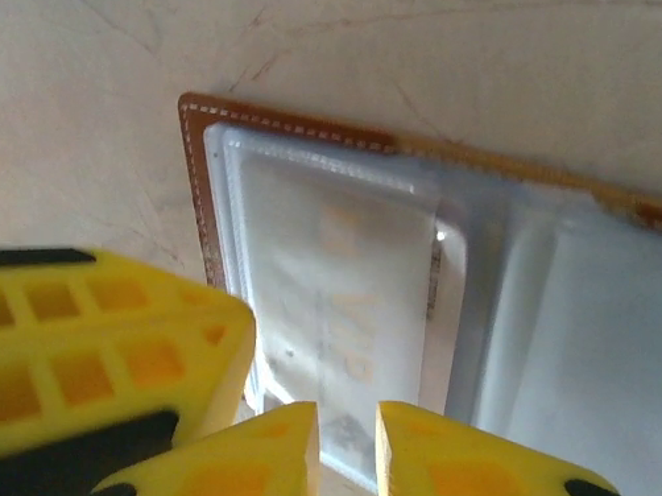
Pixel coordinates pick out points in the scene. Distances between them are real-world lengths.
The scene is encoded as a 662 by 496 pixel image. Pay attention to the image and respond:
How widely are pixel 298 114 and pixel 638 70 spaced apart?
0.214ft

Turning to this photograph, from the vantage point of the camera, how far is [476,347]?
0.335 feet

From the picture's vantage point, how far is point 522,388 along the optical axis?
0.100 m

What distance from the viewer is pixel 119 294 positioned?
0.107 meters

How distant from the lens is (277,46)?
0.108 metres

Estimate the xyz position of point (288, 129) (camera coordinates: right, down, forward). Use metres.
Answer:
(-0.009, -0.026, 0.114)

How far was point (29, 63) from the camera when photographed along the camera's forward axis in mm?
169

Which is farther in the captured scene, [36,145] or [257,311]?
[36,145]

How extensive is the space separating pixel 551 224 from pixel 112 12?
0.120m

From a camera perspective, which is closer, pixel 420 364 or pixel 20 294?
pixel 20 294

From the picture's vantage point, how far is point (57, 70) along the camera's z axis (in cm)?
16.1

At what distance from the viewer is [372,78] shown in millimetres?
99

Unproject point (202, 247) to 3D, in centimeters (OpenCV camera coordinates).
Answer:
(-3.9, 0.0, 15.8)

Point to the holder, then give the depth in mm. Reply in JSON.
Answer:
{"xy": [197, 165], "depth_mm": 140}

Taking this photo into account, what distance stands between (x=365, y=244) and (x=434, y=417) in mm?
39

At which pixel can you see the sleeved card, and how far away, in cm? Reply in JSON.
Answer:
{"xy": [331, 271], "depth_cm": 11.8}

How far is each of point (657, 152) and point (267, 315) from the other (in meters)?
0.097

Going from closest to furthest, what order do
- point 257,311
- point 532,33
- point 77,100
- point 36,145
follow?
point 532,33
point 257,311
point 77,100
point 36,145

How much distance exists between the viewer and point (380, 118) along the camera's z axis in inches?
4.01
